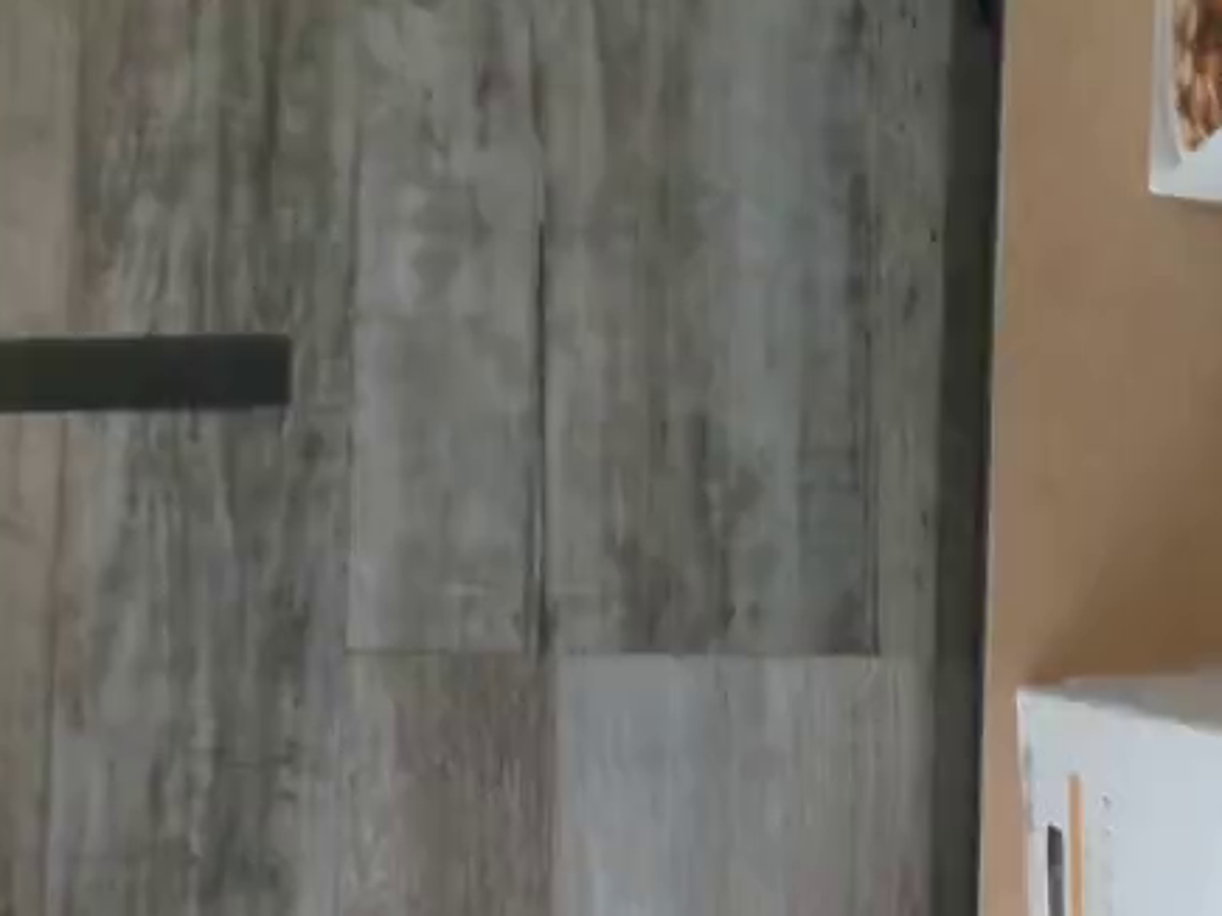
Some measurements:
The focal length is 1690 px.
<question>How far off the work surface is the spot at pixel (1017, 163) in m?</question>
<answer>Its height is 0.000 m.</answer>
